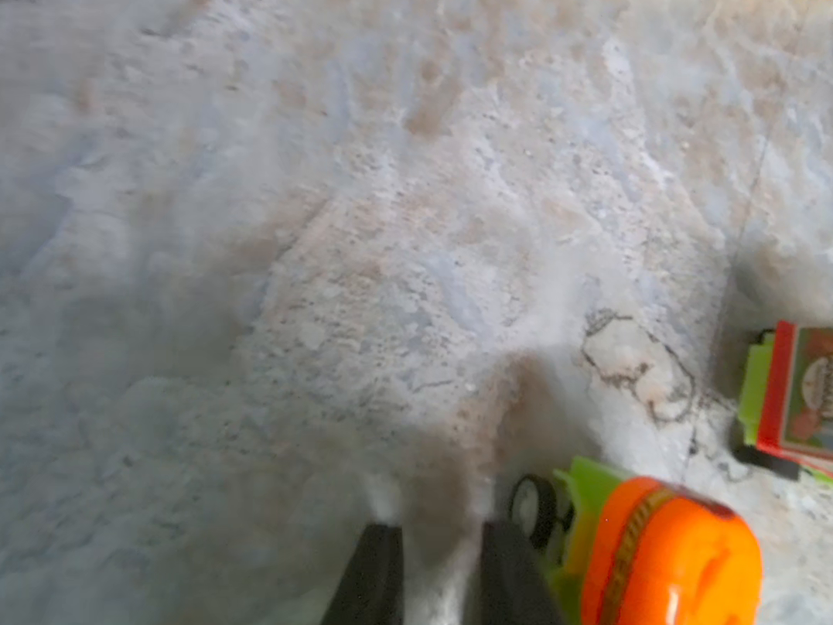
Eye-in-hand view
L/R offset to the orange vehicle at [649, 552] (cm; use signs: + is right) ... 3.2
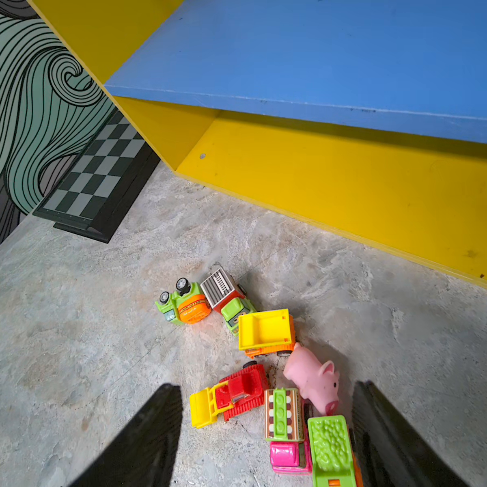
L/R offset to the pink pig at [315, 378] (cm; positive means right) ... 3.7
